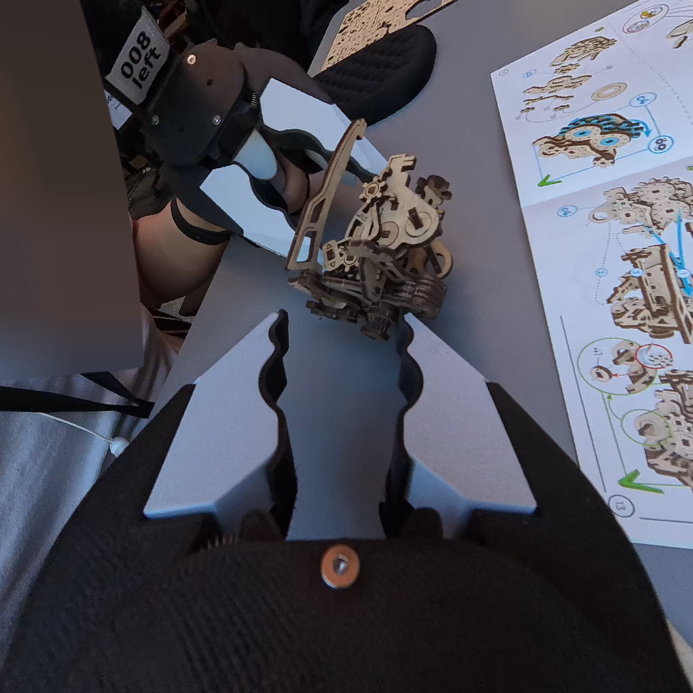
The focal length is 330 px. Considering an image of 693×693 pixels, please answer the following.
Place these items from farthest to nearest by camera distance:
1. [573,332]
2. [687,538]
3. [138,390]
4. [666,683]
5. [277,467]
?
[138,390] > [573,332] > [687,538] > [277,467] > [666,683]

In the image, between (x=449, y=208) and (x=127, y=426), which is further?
(x=127, y=426)

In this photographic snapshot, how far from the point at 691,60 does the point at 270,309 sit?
0.892 ft

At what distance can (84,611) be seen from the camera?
0.050 metres

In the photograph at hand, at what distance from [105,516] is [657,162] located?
0.239 m

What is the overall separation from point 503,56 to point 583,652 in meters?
0.348

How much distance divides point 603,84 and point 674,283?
140mm

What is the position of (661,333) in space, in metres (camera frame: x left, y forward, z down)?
(-0.116, 0.121, -0.005)

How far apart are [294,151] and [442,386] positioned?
186mm

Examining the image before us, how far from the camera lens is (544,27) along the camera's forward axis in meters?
0.241

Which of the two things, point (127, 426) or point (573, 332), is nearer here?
point (573, 332)

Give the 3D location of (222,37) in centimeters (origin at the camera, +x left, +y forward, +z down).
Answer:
(77.5, 199.5, -193.1)

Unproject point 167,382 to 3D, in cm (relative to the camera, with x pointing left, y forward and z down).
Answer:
(14.6, 26.6, 2.9)

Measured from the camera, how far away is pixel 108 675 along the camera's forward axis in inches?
1.62

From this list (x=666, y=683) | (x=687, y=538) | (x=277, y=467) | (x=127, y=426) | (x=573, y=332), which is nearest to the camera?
(x=666, y=683)

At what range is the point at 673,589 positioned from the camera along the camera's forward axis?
94mm

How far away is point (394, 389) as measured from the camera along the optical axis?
16.5 centimetres

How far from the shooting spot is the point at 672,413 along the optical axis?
11.0 centimetres

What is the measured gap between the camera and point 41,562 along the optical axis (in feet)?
0.666

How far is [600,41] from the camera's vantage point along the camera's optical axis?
0.204 metres

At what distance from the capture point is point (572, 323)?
13.7 cm

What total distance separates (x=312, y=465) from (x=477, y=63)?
1.087 feet

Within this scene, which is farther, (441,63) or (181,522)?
(441,63)
